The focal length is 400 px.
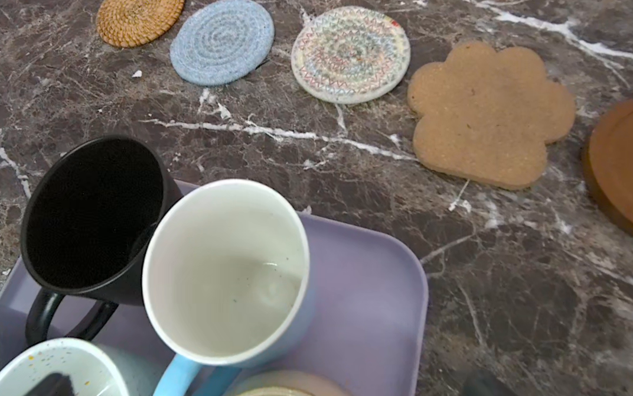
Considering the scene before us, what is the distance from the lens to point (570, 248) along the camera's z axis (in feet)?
0.94

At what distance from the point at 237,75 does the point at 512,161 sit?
9.29 inches

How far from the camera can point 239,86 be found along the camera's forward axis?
1.198 feet

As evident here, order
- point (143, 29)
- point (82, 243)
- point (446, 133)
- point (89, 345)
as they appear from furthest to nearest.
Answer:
point (143, 29) > point (446, 133) > point (82, 243) > point (89, 345)

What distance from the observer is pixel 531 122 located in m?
0.32

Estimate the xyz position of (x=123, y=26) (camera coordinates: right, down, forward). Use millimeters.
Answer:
(-216, -178, 406)

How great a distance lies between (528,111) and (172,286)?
281mm

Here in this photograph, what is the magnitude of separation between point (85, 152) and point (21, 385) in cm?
12.1

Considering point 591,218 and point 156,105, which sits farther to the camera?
point 156,105

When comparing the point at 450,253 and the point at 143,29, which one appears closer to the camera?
the point at 450,253

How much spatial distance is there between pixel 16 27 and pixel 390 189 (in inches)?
18.96

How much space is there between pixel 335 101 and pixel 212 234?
0.17 meters

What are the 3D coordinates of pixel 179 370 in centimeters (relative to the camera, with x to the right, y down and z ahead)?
(-6.4, 7.3, 18.1)

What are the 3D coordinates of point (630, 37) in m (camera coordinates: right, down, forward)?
(0.247, -0.122, 0.346)

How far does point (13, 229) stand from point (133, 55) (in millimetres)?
198

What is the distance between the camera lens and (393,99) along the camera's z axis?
0.34m

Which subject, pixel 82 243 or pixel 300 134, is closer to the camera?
pixel 82 243

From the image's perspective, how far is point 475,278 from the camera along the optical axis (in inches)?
11.17

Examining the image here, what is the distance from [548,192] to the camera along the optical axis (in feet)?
0.99

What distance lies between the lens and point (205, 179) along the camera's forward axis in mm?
329

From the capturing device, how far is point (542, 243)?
289 millimetres

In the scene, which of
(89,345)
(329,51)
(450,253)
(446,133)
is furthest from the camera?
(329,51)

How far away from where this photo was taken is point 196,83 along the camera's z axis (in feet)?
1.21
